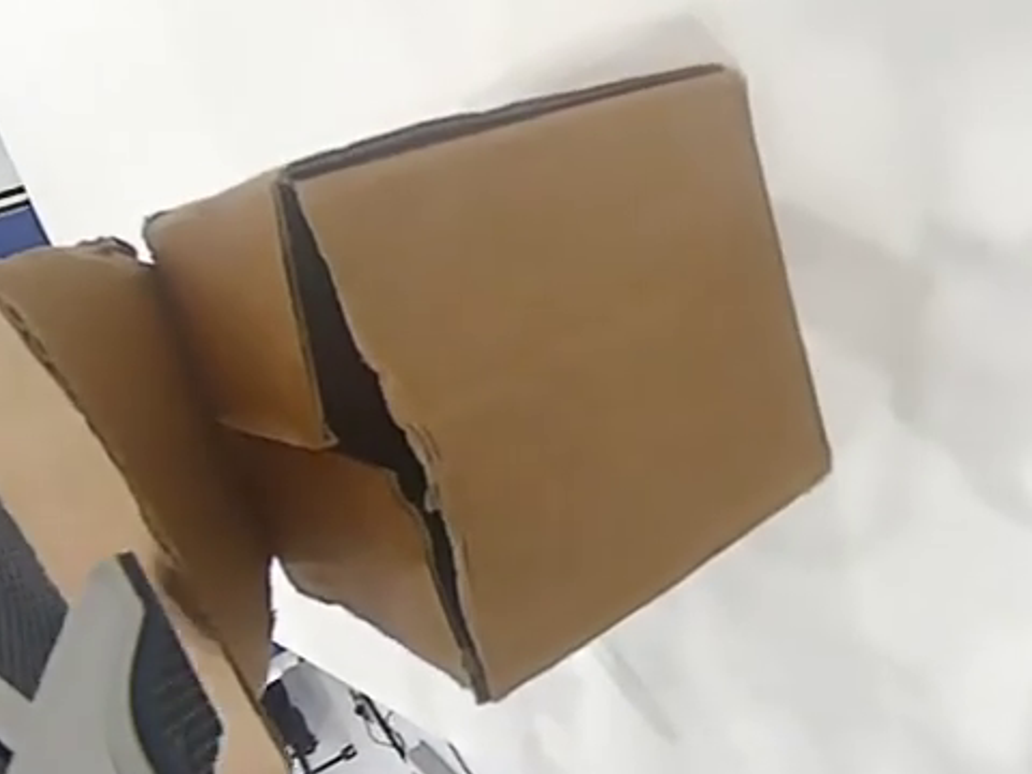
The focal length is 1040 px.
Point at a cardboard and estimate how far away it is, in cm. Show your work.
Location: (491, 375)
Edge pixels: (300, 165), (463, 682)
Apparent size = sqrt((463 - 300)**2 + (682 - 165)**2) = 542 px
Actual size ~ 7.9 cm
Depth = focal length * actual size / apparent size = 1040 * 7.9 / 542 = 15.2 cm
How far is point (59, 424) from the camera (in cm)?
14.4
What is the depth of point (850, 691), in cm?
22.1
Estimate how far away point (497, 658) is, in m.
0.161
